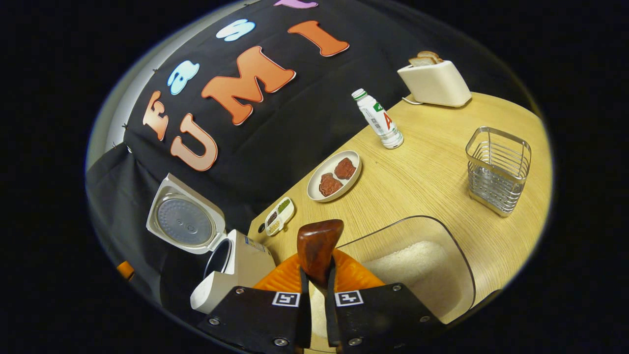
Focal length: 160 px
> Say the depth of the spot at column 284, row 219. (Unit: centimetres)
From where the picture was taken, the spot at column 284, row 219 is about 54.2 centimetres away.
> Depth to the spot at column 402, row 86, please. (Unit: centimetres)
From the lens, the spot at column 402, row 86 is about 55.2 centimetres away.
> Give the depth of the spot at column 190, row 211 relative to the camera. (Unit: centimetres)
Measured from the camera, the spot at column 190, row 211 is 34.2 centimetres away.
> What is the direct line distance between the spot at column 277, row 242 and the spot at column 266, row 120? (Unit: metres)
The direct distance between the spot at column 277, row 242 and the spot at column 266, row 120 works out to 0.554 metres.
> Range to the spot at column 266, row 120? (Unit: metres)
Measured from the camera, the spot at column 266, row 120 is 0.621 metres away.
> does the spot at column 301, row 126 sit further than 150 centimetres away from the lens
no
